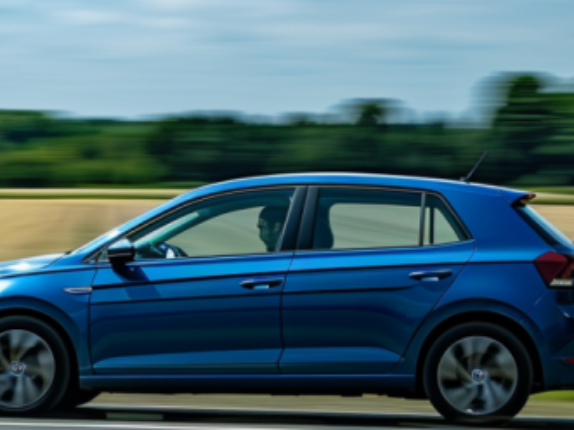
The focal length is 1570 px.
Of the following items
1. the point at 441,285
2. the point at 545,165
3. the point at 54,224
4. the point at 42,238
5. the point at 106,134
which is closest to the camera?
the point at 441,285

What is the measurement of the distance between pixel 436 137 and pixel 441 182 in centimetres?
3852

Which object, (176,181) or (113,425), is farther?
(176,181)

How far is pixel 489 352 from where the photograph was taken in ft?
34.1

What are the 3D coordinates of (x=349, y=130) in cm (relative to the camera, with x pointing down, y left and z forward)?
(-275, -202, 5180)

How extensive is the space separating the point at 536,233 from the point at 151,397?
3856mm

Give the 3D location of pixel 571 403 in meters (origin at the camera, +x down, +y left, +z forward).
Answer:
(1.57, -2.36, 13.43)

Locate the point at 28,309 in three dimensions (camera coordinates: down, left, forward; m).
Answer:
(0.63, 1.73, 10.42)

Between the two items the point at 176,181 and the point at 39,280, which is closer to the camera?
the point at 39,280

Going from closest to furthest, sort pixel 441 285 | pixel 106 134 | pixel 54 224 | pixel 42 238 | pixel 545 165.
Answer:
pixel 441 285 < pixel 42 238 < pixel 54 224 < pixel 545 165 < pixel 106 134

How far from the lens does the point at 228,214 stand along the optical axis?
1066 centimetres

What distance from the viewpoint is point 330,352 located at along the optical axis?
33.8ft

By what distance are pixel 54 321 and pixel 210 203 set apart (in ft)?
4.31

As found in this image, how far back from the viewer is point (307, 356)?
33.8 ft

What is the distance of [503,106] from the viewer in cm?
5795

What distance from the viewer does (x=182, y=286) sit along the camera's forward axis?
10.4 meters

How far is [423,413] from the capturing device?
12.1m

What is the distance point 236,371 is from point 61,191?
6336cm

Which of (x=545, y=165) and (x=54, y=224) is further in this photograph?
(x=545, y=165)

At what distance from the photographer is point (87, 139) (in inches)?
2869

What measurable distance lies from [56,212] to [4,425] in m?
45.0

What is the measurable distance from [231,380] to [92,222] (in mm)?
33512

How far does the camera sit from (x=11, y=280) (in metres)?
10.5
